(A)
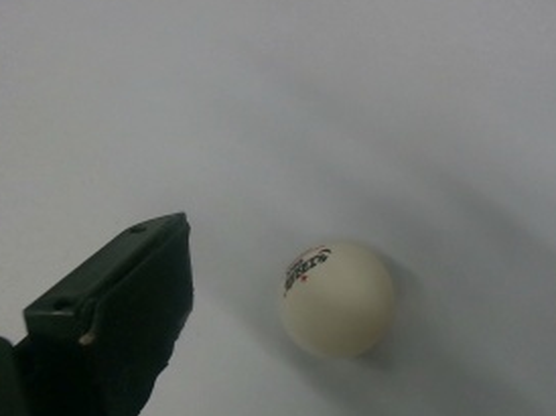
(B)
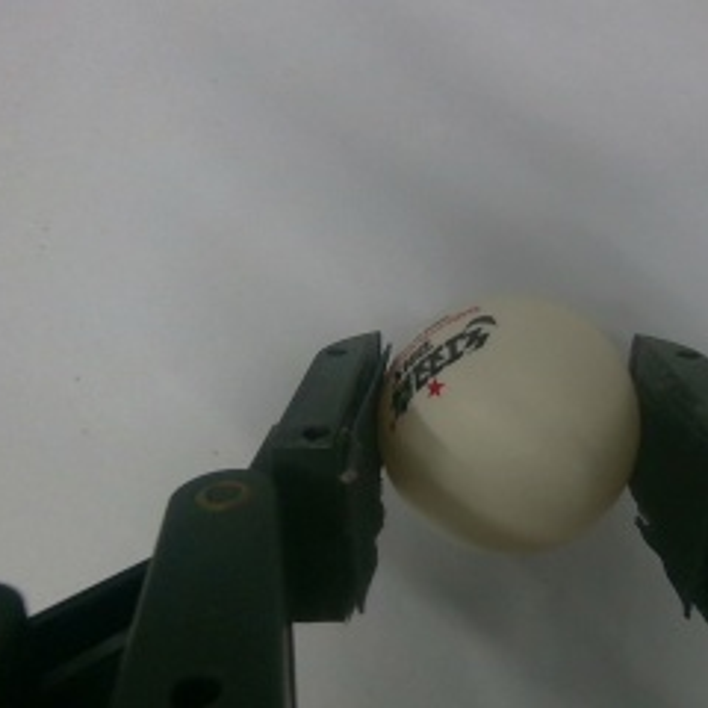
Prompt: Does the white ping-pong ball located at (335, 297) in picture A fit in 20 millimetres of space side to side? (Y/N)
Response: N

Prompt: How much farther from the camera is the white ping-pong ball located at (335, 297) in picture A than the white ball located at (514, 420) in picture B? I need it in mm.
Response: 55 millimetres

